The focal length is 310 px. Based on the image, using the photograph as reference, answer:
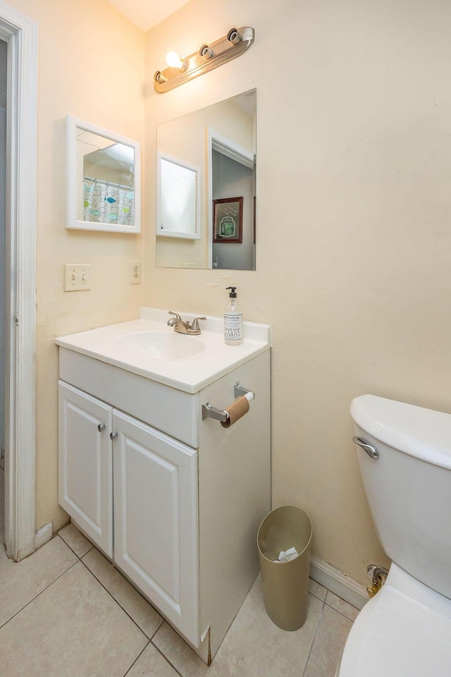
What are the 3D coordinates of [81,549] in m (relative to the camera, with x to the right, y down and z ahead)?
(-0.60, 0.89, 1.30)

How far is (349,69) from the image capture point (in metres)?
0.95

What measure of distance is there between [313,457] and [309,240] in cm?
78

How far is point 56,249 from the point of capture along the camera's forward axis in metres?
1.24

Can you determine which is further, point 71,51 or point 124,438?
point 71,51

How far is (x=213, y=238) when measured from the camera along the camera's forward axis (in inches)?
51.8

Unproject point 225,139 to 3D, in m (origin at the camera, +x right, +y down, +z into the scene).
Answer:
(0.00, -0.80, 1.24)

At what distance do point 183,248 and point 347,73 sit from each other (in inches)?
33.5

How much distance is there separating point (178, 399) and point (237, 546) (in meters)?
0.60

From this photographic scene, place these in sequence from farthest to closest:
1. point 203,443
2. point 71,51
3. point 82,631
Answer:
point 71,51, point 82,631, point 203,443

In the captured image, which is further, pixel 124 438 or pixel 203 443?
pixel 124 438

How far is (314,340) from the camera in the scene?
1.09 meters

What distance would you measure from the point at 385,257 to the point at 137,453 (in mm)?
971

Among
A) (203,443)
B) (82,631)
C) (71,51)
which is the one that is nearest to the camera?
(203,443)

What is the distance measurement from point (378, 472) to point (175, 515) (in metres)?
0.57

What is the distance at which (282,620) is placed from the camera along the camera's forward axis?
3.31 ft

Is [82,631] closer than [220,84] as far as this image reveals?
Yes

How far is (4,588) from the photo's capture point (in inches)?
44.4

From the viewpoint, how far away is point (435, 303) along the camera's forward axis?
868 mm

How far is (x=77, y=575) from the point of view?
119 cm

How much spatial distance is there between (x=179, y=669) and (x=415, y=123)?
171 cm

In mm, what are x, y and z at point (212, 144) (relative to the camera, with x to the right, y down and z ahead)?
(-54, -806, 1287)

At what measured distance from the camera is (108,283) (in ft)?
4.79
